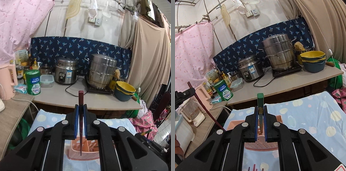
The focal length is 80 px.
The rice cooker at pixel 66,72 sits 755 millimetres from the camera.
Seen from the camera, the dark red chopstick at pixel 80,100 lies at a depth of 116 millimetres.
Seen from the camera, the counter at pixel 59,94 lies at a depth of 656 millimetres.
The point at 114,57 and the counter at pixel 59,94 are 864 millimetres apart.
The stacked steel steamer at pixel 101,72 lies at roughly 711 millimetres from the camera.
The range from the camera to the pink perforated utensil basket at pixel 88,154 is 197 millimetres.
The camera is separated from the green tin at pixel 33,82 by 507 millimetres.
